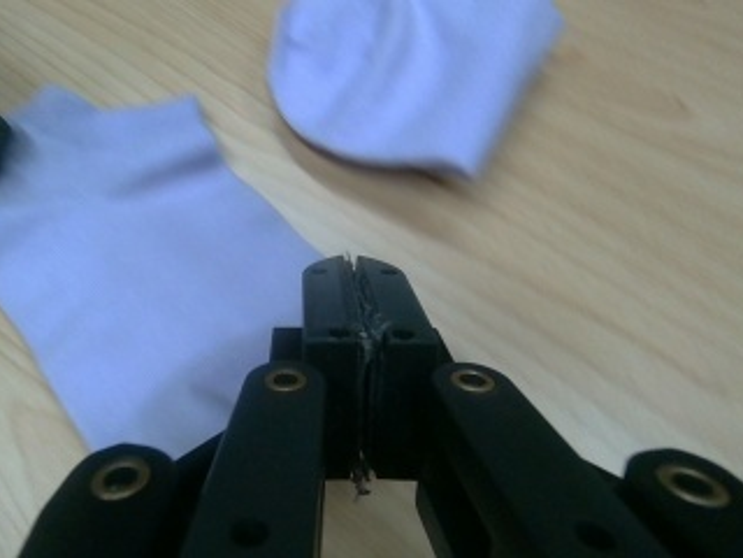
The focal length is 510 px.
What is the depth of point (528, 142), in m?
0.18
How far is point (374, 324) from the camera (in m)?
0.08
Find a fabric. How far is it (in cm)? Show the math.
Pixel: (138, 261)
Edge pixels: (29, 345), (228, 171)
Apparent size = sqrt((228 - 29)^2 + (345 - 171)^2) = 264 px
Physical size: about 8.0 cm
Distance from the camera = focal length * physical size / apparent size = 510 * 8.0 / 264 = 15.5 cm
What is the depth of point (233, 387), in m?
0.14
